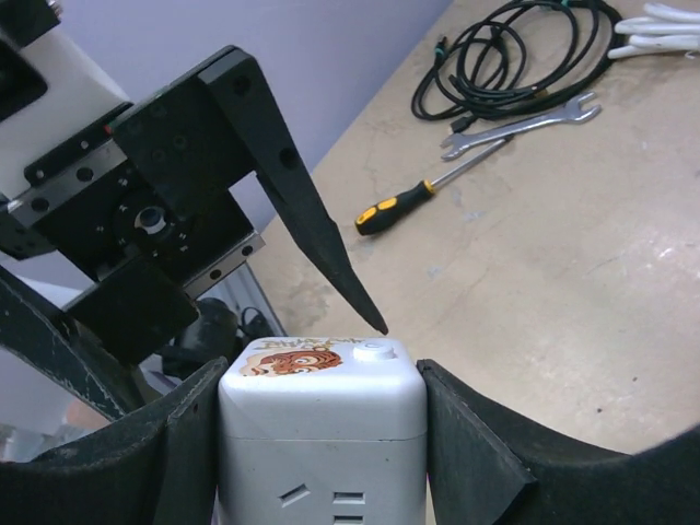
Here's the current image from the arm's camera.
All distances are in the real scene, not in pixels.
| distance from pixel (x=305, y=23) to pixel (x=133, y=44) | 23.5 centimetres |
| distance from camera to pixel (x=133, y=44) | 59.8 centimetres |
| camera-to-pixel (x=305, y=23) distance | 67.4 centimetres |
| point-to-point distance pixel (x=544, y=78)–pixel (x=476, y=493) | 52.4 centimetres |
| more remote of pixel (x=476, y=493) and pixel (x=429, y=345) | pixel (x=429, y=345) |
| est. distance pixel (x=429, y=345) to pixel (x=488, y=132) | 24.7 centimetres |
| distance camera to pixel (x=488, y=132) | 53.2 centimetres |
